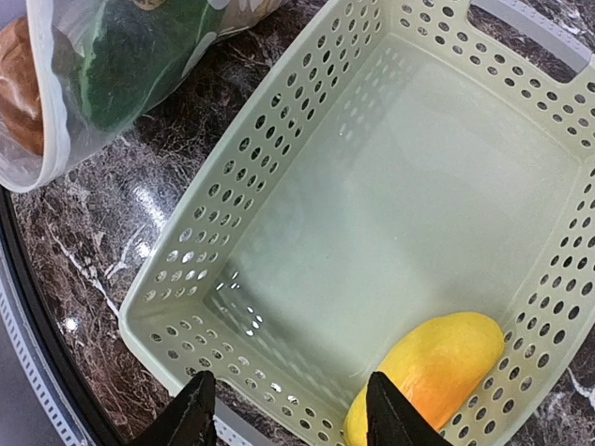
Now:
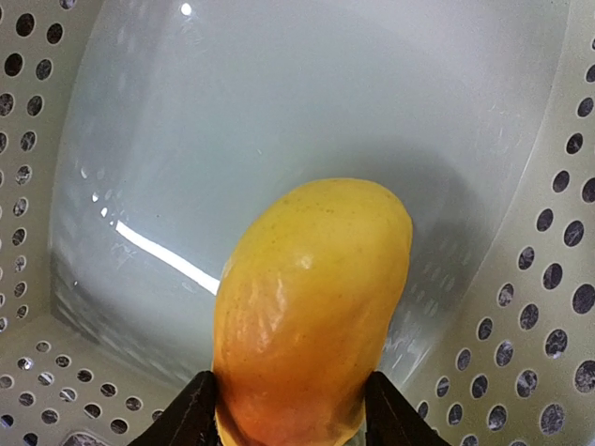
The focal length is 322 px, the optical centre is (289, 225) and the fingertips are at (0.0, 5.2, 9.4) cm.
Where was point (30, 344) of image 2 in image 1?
[188, 314]
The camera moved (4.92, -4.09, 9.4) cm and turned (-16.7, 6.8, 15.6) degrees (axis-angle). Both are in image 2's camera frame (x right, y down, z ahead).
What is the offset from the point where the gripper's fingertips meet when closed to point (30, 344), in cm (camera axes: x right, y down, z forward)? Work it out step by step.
Match in image 1: (188, 314)
Lens distortion: too large to triangulate
Depth by eye ≈ 12.0 cm
Right of the camera ≈ -13.3 cm
Down from the camera ≈ 6.1 cm
Offset = (right, down, depth) − fingertips = (-13.3, 6.1, 12.0) − (0.0, 5.2, 9.4) = (-13.3, 0.9, 2.6) cm
Between the fingers? no
